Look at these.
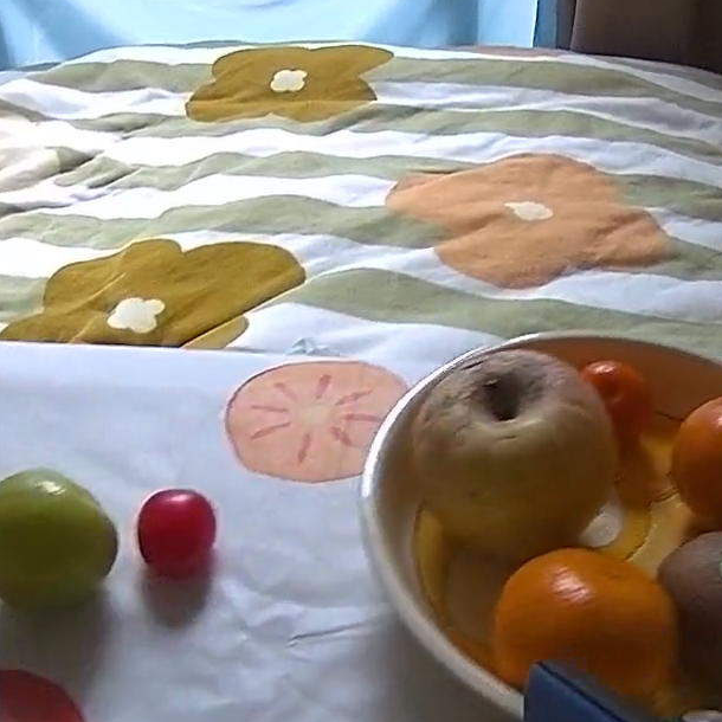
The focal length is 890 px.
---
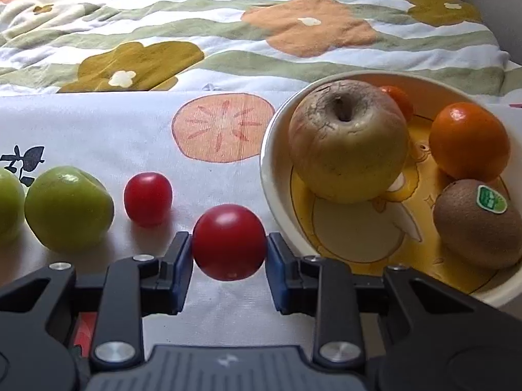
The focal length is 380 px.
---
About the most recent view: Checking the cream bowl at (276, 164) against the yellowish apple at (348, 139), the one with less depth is the yellowish apple.
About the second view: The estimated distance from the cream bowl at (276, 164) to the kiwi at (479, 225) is thirteen centimetres.
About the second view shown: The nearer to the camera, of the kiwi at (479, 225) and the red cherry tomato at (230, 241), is the red cherry tomato.
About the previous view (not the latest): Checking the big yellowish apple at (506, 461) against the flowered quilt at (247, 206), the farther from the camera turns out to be the flowered quilt.
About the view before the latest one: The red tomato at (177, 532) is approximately three centimetres in width.
